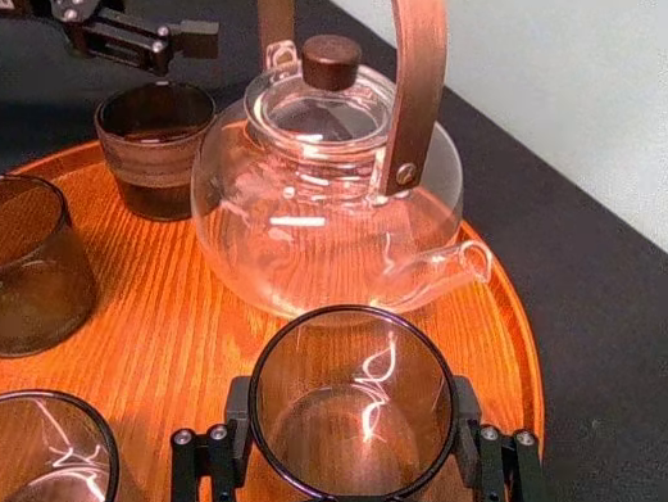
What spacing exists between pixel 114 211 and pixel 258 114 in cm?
13.8

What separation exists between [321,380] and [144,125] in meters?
0.215

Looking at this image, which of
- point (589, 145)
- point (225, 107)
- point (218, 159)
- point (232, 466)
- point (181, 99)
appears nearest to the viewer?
point (232, 466)

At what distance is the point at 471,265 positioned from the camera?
0.188 meters

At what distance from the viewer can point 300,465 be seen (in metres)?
0.192

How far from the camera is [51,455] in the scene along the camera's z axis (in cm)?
19.4

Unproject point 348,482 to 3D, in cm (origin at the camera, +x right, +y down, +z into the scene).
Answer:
(0.5, 8.6, 19.0)

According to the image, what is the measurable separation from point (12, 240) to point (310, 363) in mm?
180

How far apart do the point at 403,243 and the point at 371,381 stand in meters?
0.061

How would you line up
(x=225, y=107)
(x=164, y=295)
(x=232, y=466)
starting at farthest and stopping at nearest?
(x=225, y=107), (x=164, y=295), (x=232, y=466)

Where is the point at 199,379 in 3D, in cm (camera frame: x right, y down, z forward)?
(-6.4, 6.1, 23.9)

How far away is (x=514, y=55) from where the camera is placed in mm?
395

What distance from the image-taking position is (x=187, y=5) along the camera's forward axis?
582 millimetres

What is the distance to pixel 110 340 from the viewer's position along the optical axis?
0.822 ft

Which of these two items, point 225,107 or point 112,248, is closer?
point 112,248

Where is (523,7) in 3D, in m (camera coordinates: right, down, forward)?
(0.143, -0.184, 0.374)

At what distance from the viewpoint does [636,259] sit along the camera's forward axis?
316 millimetres

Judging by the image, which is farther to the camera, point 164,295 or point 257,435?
point 164,295

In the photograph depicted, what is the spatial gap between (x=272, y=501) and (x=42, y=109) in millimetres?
363

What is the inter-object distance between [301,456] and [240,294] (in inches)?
3.64

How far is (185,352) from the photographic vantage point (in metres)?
0.249

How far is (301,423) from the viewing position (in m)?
0.203

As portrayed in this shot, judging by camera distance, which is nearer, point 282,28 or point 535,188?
point 282,28
